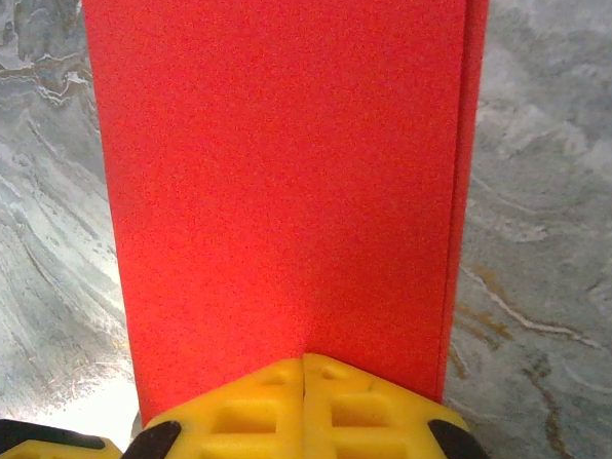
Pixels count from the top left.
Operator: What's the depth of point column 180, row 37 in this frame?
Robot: 0.09 m
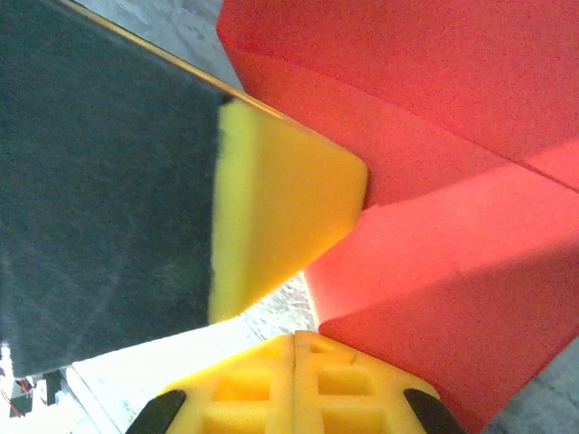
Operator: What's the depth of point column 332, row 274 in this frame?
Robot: 0.09 m
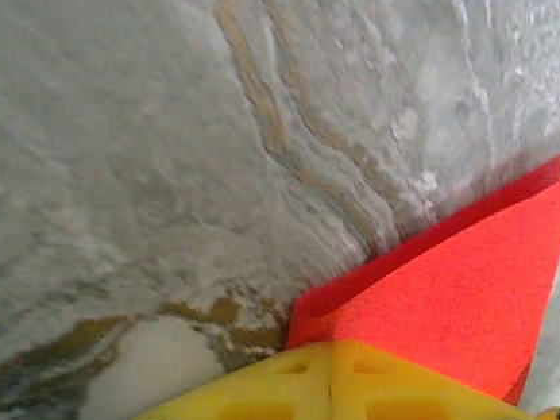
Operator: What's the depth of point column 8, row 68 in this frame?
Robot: 0.05 m
